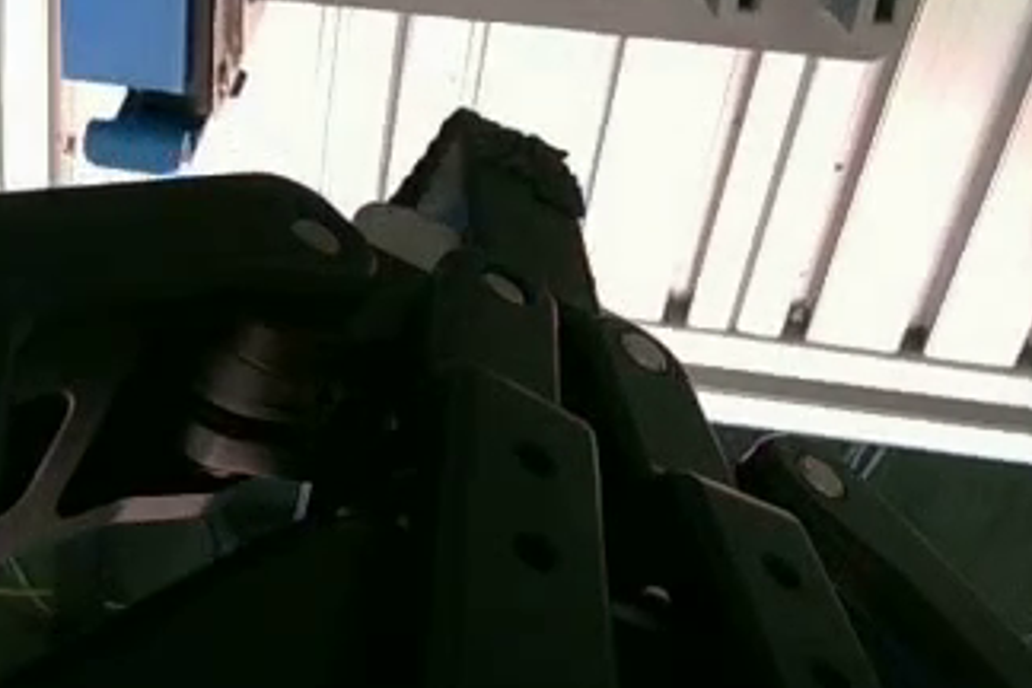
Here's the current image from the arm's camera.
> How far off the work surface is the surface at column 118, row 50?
Its height is 16.0 cm.
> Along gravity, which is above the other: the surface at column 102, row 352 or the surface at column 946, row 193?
The surface at column 102, row 352 is higher.
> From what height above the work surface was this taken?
It's 35.2 cm up.
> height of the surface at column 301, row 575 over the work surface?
Its height is 28.9 cm.
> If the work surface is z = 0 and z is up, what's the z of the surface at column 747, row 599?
Its height is 28.3 cm.
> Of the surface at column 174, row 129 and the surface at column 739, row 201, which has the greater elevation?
The surface at column 174, row 129 is higher.
